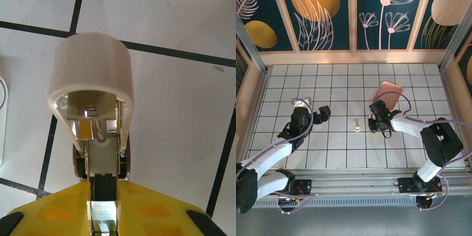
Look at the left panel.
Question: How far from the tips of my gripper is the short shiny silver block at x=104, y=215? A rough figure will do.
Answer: Around 1 centimetre to the short shiny silver block at x=104, y=215.

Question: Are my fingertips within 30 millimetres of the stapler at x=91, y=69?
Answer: no

